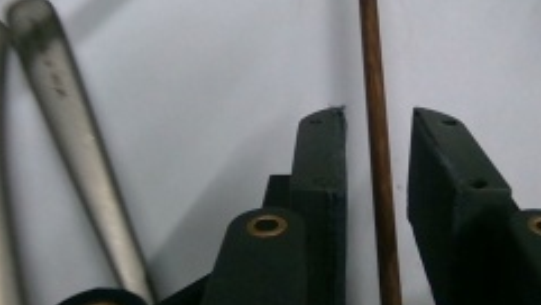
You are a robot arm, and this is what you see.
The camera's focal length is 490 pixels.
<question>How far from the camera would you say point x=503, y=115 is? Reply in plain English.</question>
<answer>The depth at point x=503, y=115 is 5.9 inches.</answer>
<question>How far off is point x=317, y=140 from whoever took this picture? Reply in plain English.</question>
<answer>The photo places point x=317, y=140 at a depth of 3.6 inches.</answer>
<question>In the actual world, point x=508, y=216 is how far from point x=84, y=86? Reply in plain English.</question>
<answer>The real-world distance between point x=508, y=216 and point x=84, y=86 is approximately 4.6 inches.</answer>
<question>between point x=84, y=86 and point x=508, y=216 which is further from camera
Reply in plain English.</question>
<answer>Of point x=84, y=86 and point x=508, y=216, the camera is farther from point x=84, y=86.</answer>
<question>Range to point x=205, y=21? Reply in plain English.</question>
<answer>From the viewpoint of this photo, point x=205, y=21 is 6.2 inches away.</answer>
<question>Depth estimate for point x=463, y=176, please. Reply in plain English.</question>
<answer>Point x=463, y=176 lies at roughly 2.9 inches from the camera.</answer>
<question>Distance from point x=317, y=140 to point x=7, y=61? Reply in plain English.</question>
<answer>As the crow flies, point x=7, y=61 to point x=317, y=140 is 3.8 inches.</answer>
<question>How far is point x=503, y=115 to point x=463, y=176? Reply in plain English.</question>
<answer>A string stretched from point x=503, y=115 to point x=463, y=176 would measure 3.5 inches.</answer>
